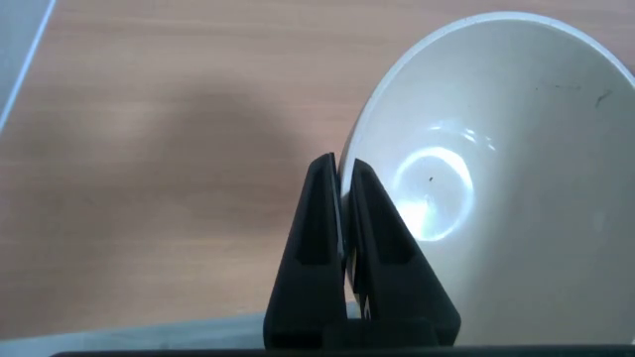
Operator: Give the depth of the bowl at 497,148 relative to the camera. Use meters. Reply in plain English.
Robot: Maybe 0.165 m.
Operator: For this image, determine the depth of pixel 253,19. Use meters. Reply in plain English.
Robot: I'd estimate 0.356 m.
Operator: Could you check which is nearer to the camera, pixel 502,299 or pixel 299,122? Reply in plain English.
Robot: Pixel 502,299 is nearer the lens.
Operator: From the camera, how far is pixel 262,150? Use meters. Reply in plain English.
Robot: Close to 0.346 m.
